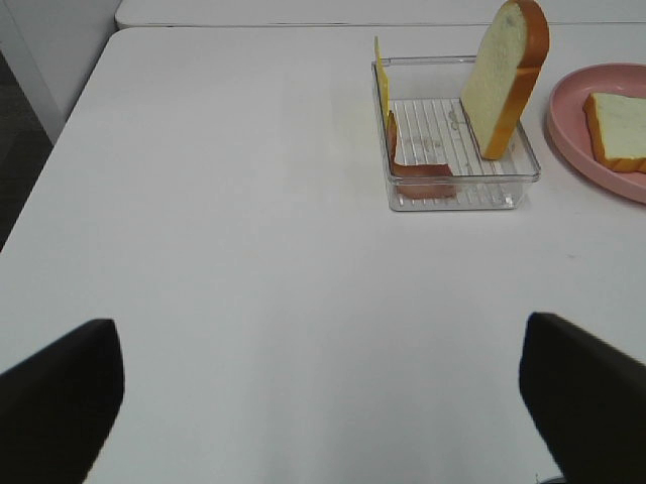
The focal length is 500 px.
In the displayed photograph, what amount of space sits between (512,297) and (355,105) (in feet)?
0.922

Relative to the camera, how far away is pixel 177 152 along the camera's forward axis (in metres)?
0.520

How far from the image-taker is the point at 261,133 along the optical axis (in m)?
0.541

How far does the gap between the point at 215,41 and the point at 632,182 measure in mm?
508

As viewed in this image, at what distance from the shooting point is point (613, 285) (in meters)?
0.416

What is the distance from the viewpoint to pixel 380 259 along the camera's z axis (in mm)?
433

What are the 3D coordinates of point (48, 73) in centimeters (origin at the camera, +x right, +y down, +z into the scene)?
(-28.4, -15.3, 52.5)

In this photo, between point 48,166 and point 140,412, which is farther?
point 48,166

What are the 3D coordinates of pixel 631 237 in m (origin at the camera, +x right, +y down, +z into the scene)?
(0.277, 0.016, 0.449)

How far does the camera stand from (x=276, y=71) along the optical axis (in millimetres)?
616

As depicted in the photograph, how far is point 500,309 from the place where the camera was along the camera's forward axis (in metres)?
0.401

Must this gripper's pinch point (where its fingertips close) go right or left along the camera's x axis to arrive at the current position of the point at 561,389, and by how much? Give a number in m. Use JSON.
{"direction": "right", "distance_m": 0.050}

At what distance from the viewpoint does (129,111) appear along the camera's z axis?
563 millimetres

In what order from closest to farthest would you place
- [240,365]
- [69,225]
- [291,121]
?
[240,365], [69,225], [291,121]

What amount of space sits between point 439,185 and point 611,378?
0.371 metres

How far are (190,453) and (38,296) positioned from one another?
18.6cm

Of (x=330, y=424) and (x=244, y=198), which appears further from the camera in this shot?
(x=244, y=198)

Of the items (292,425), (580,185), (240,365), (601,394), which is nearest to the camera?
(601,394)

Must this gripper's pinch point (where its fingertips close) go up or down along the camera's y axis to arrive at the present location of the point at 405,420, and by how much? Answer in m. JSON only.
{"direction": "down", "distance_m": 0.106}

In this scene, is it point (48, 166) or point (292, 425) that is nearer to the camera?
point (292, 425)

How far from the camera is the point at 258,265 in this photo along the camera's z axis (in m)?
0.427

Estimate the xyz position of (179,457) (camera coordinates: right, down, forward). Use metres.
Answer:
(-0.093, 0.155, 0.328)

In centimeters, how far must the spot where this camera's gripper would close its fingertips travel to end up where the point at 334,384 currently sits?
25.4

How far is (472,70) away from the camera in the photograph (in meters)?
0.542

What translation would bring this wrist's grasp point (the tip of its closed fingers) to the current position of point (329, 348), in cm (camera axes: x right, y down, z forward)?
(0.6, 6.6, 25.7)

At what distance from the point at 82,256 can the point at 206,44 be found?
34.4cm

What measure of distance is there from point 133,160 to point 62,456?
1.487ft
